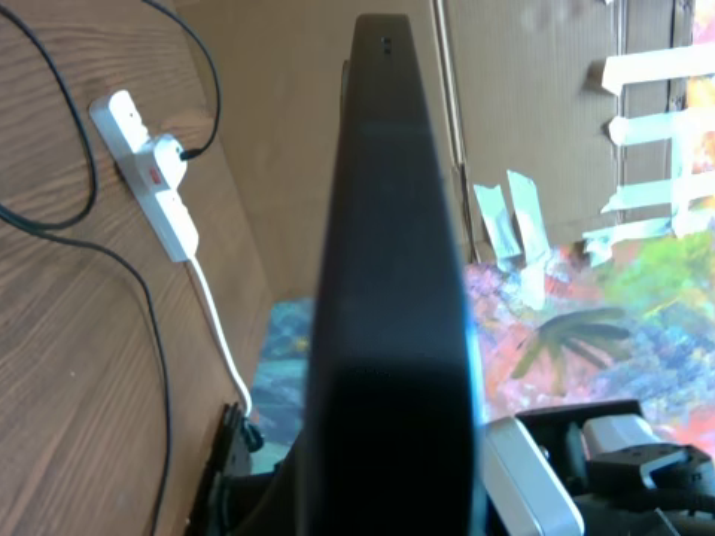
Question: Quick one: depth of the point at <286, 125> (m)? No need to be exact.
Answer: 0.92

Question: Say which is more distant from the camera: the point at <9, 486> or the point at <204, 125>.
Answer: point at <204, 125>

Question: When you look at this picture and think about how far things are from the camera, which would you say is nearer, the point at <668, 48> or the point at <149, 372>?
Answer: point at <149, 372>

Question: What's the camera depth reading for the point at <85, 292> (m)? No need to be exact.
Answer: 0.42

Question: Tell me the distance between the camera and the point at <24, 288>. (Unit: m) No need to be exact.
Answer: 0.35

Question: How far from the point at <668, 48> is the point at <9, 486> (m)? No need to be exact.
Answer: 1.11

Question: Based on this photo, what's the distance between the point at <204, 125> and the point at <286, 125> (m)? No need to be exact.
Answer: 0.15

